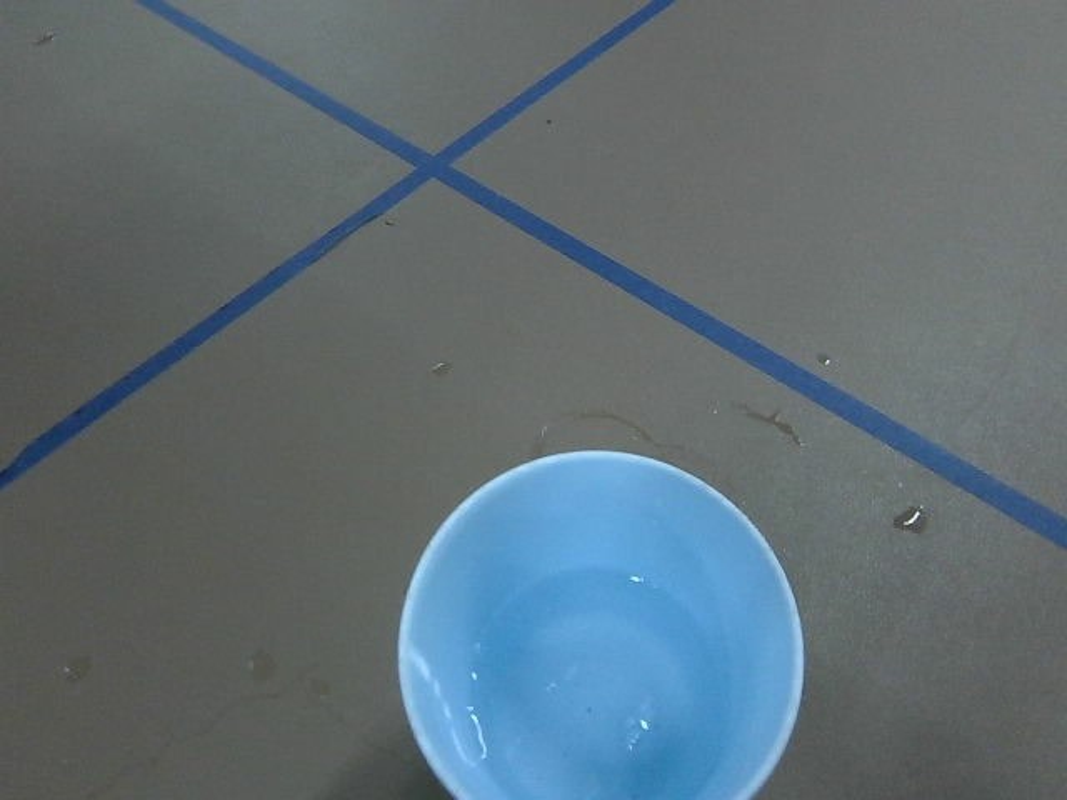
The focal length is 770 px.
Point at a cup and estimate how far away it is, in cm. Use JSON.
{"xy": [602, 645], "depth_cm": 21.3}
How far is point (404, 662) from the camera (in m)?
0.145
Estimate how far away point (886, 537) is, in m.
0.240
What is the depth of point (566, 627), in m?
0.215
